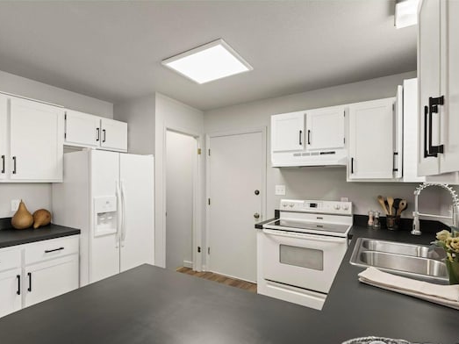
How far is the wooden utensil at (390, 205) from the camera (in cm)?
262.1
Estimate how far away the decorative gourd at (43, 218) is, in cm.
270.8
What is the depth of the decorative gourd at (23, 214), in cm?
259.6
